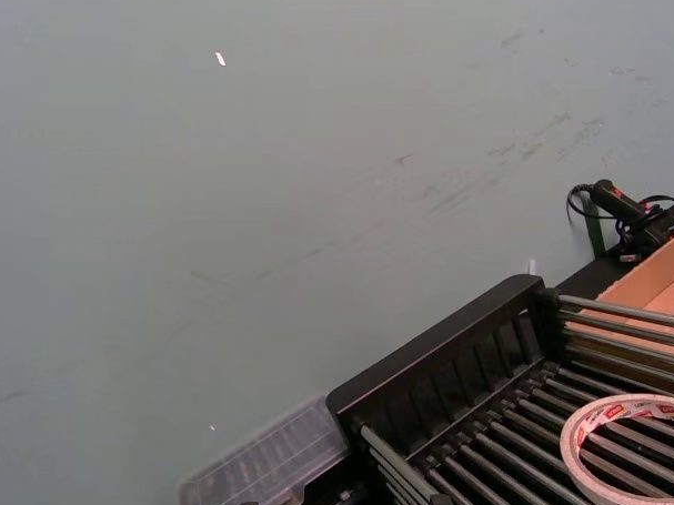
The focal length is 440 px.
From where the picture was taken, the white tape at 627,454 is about 31.6 centimetres away.
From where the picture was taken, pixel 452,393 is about 42.9 centimetres away.
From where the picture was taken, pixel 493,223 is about 52.4 centimetres away.
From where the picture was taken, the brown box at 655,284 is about 48.1 centimetres away.
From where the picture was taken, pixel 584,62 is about 52.4 centimetres away.
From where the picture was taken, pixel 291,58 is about 37.8 centimetres away.
